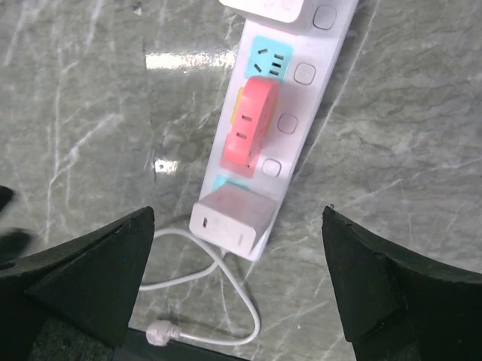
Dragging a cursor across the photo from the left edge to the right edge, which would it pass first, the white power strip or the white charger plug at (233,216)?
the white charger plug
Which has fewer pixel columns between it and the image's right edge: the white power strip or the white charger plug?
the white power strip
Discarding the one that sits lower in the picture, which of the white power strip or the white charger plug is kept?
the white power strip
